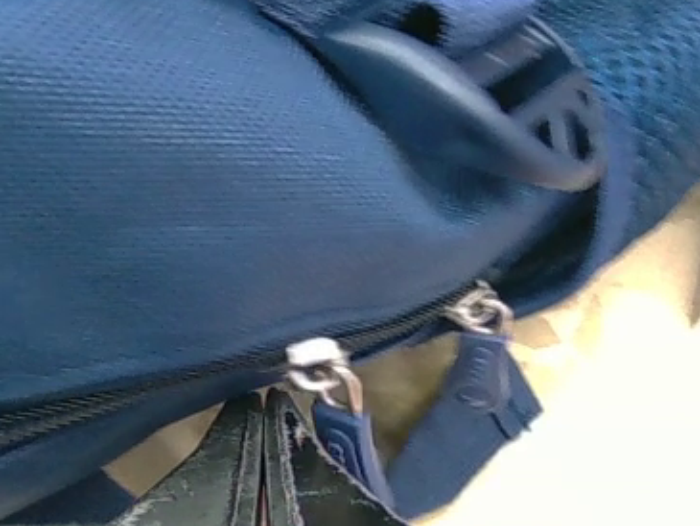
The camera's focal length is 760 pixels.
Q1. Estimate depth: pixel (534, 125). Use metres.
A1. About 0.103 metres from the camera.

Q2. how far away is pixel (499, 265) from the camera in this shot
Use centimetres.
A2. Close to 13.8 centimetres.

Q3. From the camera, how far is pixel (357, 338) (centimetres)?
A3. 12.2 centimetres, roughly.

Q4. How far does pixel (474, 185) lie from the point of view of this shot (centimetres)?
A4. Pixel (474, 185) sits about 11.1 centimetres away.

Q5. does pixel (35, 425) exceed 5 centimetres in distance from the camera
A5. yep

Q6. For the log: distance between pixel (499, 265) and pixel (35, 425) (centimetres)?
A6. My estimate is 8.5 centimetres.

